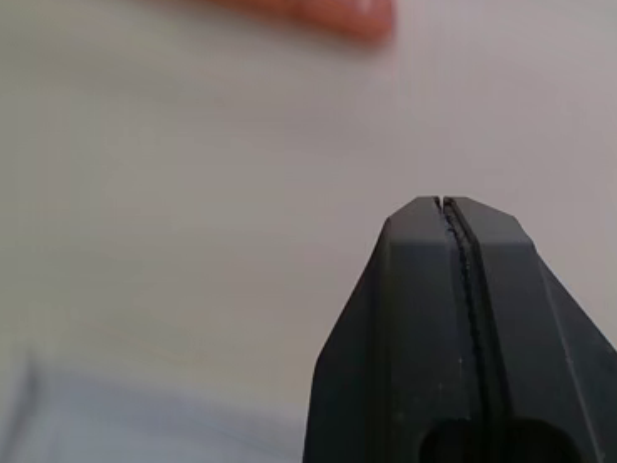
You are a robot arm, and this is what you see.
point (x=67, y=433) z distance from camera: 0.128 m
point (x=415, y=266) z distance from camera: 0.073 m
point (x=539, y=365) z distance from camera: 0.062 m
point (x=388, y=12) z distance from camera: 0.209 m
